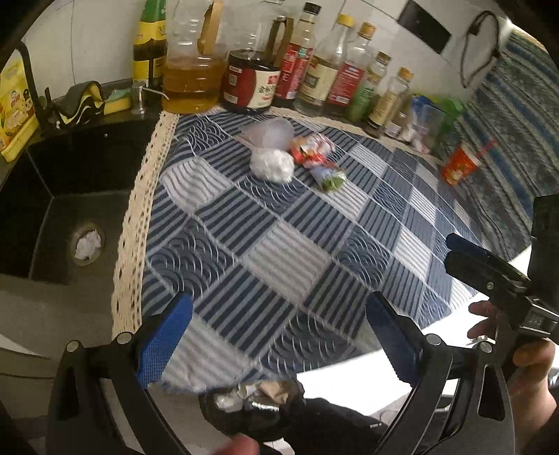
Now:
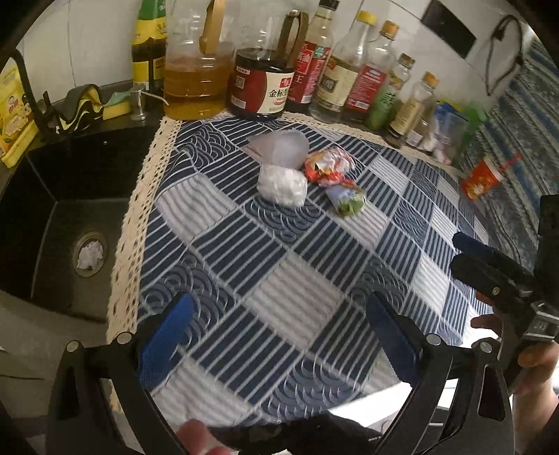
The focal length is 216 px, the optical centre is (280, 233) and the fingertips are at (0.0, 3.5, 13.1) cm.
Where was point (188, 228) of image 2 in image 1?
[190, 201]
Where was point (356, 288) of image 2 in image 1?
[342, 252]
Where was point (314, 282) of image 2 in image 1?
[303, 245]
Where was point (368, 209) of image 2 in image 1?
[349, 187]
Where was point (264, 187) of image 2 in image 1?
[256, 165]
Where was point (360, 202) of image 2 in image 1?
[341, 179]
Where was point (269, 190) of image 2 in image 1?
[260, 168]
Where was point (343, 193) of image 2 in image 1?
[325, 171]
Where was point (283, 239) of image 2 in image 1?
[274, 209]
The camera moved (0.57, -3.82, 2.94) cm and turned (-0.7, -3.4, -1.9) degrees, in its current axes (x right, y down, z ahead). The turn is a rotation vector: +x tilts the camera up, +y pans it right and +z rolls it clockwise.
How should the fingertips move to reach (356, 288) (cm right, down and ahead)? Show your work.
Match in image 1: (342, 252)
Lens distortion: too large to triangulate
Depth ≈ 22.3 cm
Right of the camera ≈ 8.5 cm
Down from the camera ≈ 6.1 cm
From the fingertips = (right, down, depth) − fingertips = (8.5, 6.1, 22.3) − (0.0, 3.5, 13.1) = (8.5, 2.6, 9.2) cm
Is that point where the fingertips would close? no
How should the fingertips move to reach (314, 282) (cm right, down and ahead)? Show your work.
Match in image 1: (303, 245)
Lens distortion: small
Without the rotation = (303, 245) rotated by (0.7, 3.4, 1.9) degrees = (316, 243)
Parallax in y = 243 − 282 = -39 px
Pixels from centre = 243 − 233 = 10 px
Depth = (focal length × move down − pixels from centre × move ahead) / parallax = (216 × (-3.82) − 10 × 2.94) / (-39) = (-825.12 − 29.4) / (-39) = -854.52 / (-39) = 21.9 cm
Right of the camera ≈ 3.6 cm
Down from the camera ≈ 5.1 cm
From the fingertips = (right, down, depth) − fingertips = (3.6, 5.1, 21.9) − (0.0, 3.5, 13.1) = (3.6, 1.6, 8.8) cm
Is that point where the fingertips would close? no
